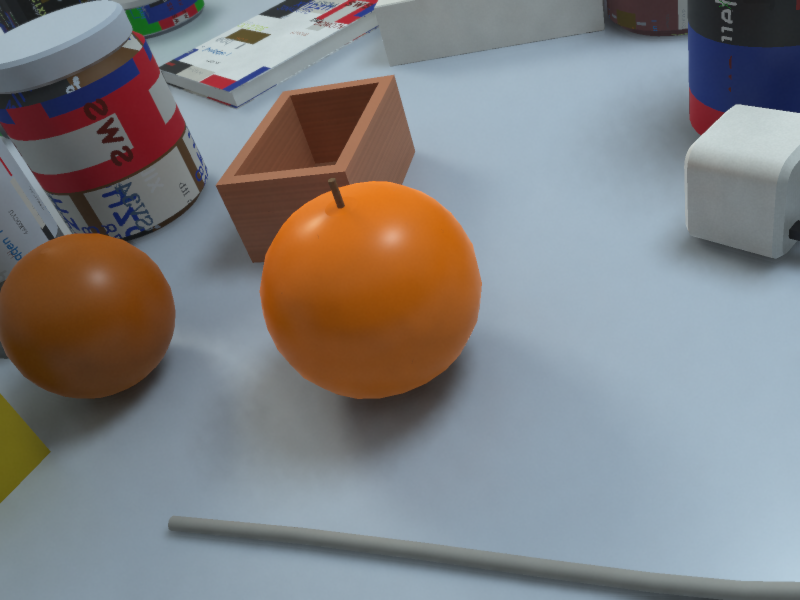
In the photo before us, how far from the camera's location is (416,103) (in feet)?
1.494

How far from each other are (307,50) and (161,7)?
233mm

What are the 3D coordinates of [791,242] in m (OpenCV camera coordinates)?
(0.143, -0.021, 0.274)

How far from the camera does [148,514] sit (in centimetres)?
26.1

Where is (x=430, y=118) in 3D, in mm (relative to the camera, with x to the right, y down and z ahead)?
(18, -105, 435)

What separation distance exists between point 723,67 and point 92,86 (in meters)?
0.286

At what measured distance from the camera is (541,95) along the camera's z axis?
42.2 cm

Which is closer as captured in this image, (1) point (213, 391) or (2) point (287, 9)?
(1) point (213, 391)

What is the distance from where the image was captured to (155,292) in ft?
0.964

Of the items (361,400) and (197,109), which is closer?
(361,400)

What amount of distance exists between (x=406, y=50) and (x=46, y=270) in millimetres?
302

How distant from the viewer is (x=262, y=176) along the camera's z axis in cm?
33.3

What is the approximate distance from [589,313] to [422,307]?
0.080 m

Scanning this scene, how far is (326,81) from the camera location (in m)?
0.518

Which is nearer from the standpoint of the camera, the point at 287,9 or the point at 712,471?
the point at 712,471

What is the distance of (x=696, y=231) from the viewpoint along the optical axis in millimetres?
289

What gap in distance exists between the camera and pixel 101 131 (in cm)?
37.3
